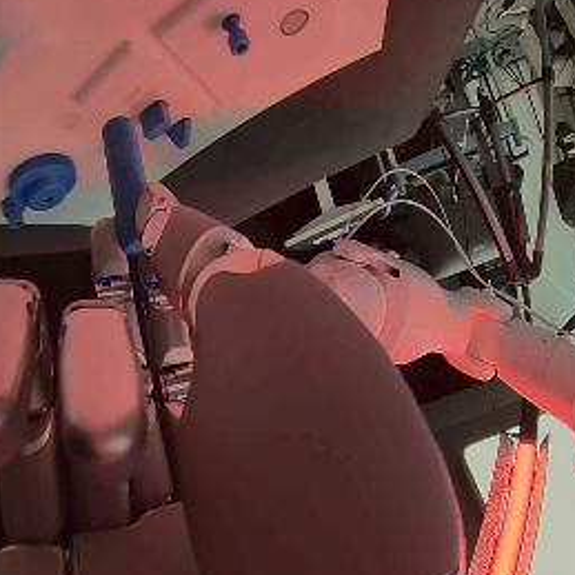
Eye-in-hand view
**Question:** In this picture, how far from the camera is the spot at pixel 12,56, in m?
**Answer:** 0.096 m.

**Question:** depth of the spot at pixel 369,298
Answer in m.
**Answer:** 0.321 m.

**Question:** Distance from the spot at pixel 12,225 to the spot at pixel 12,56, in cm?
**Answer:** 15.4 cm.

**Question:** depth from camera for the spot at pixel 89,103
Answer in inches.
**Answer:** 6.5 in.

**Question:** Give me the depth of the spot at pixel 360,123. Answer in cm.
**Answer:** 46.2 cm.

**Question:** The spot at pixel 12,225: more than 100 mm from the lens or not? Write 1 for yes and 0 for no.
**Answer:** 1

